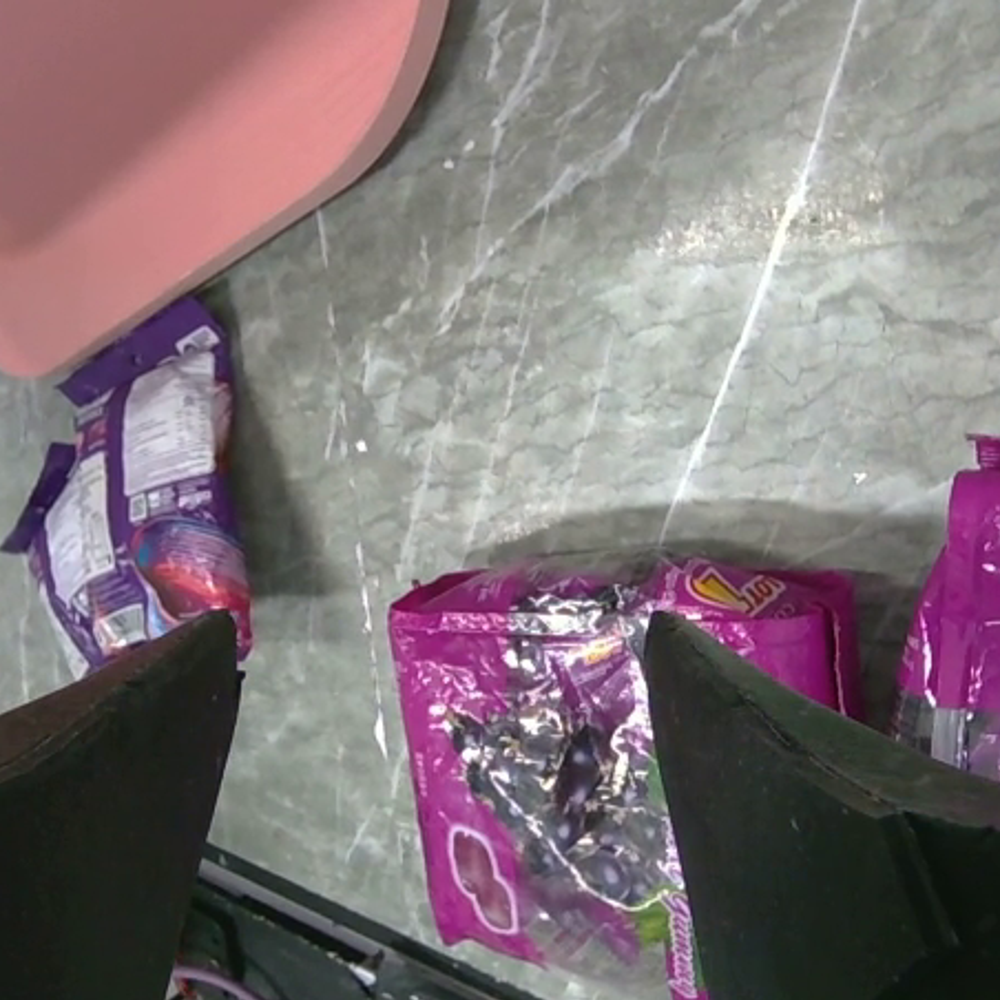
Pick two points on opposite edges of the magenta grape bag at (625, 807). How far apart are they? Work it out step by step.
Physical size ≈ 13.0 cm
Opposite edges: (625, 558), (625, 983)
Size in the image = 983 - 558 = 425 px
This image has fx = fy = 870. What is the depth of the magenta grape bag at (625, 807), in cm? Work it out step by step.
Distance from the camera = focal length · physical size / size in the image = 870 · 13.0 / 425 = 26.6 cm
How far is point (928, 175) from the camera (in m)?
0.23
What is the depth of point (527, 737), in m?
0.27
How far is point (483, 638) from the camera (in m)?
0.28
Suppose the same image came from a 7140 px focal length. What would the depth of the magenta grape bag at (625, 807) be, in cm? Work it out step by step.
Distance from the camera = focal length · physical size / size in the image = 7140 · 13.0 / 425 = 218.4 cm
